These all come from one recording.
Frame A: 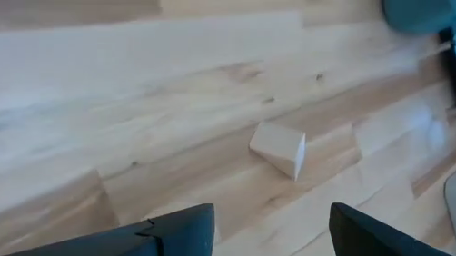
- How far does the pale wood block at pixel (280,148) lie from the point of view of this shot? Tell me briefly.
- Estimated at 0.246 m.
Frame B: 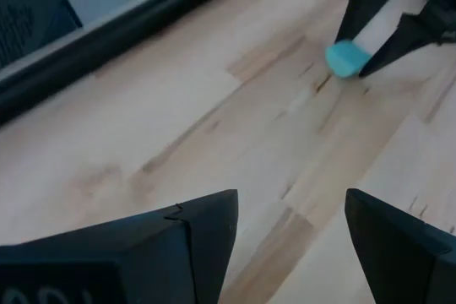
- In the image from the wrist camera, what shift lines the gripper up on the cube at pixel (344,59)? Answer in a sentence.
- You'd go 0.060 m to the right and 0.052 m up.
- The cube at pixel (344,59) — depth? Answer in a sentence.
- The camera is 0.246 m from the cube at pixel (344,59).
